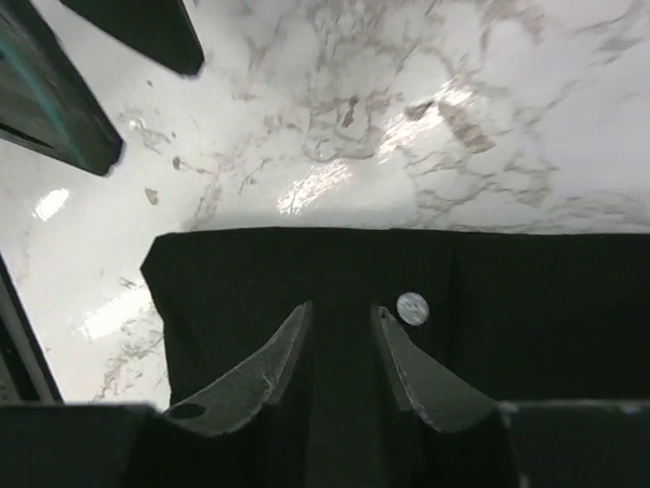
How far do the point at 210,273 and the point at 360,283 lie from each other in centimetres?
7.6

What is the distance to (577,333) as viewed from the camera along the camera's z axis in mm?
163

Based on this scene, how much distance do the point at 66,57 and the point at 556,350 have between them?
0.173 meters

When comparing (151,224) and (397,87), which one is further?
(151,224)

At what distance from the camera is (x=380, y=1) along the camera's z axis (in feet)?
0.660

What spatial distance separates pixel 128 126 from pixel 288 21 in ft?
0.359

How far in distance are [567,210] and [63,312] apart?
29.4 centimetres

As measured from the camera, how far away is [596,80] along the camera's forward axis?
0.170 m

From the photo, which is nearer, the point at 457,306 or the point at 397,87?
the point at 457,306

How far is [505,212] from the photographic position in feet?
0.618

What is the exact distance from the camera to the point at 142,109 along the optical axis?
26.4 centimetres

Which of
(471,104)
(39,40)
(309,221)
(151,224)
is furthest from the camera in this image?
(151,224)

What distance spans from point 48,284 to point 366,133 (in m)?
0.233

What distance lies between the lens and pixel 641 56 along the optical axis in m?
0.163

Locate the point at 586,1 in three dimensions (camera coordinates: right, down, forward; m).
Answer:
(0.093, -0.087, 0.169)

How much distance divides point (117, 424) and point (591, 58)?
0.629 feet

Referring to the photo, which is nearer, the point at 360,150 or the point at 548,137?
the point at 548,137

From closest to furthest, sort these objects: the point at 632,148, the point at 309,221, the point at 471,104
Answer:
the point at 632,148 → the point at 471,104 → the point at 309,221

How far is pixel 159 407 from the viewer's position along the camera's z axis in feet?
0.929

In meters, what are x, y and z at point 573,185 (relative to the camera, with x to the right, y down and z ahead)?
(0.093, -0.022, 0.177)

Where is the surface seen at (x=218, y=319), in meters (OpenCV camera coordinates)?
(-0.049, 0.035, 0.229)

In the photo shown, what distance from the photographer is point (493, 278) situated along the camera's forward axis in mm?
172

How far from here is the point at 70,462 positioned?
0.032 metres
